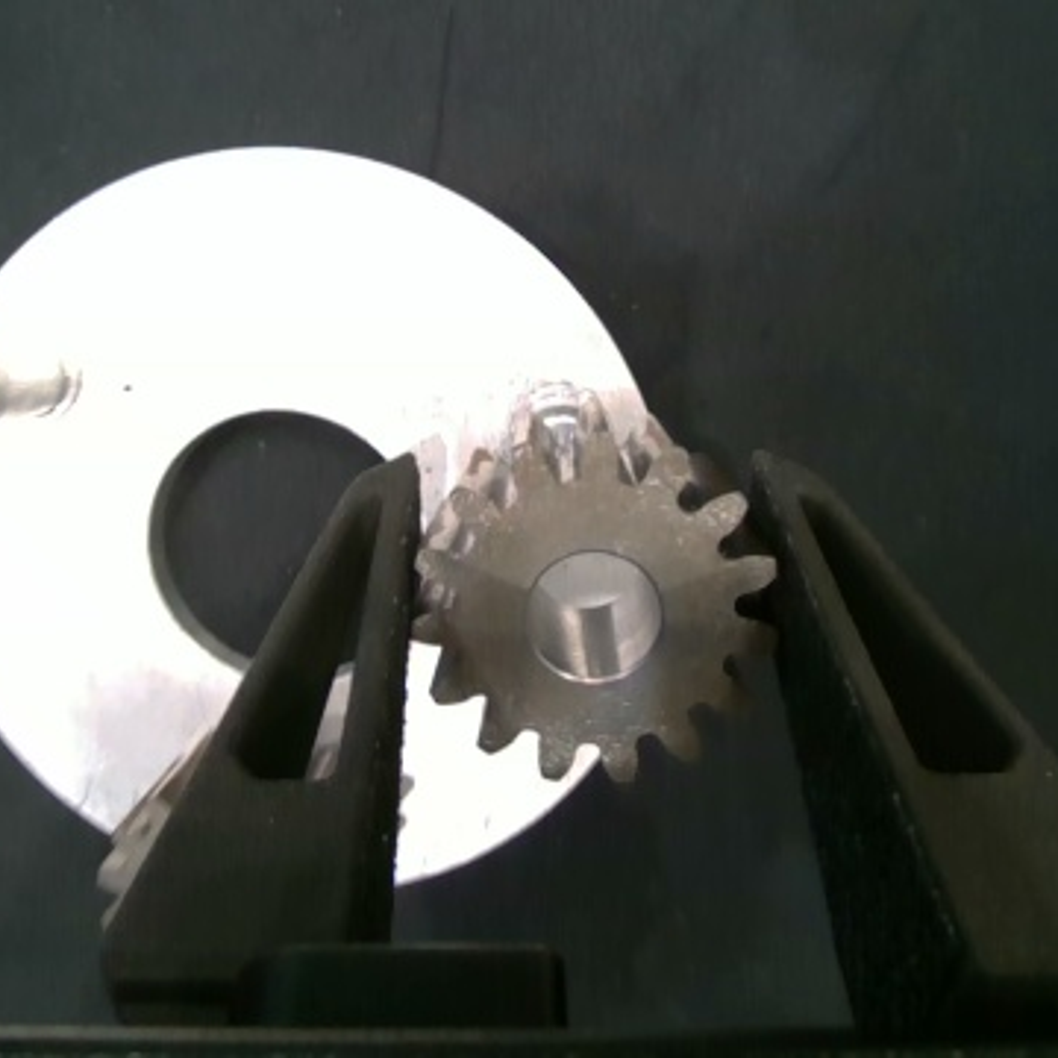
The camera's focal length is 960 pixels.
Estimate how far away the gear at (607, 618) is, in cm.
10.6
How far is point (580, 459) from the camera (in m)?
0.10
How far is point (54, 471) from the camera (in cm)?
17.2
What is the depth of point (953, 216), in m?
0.16
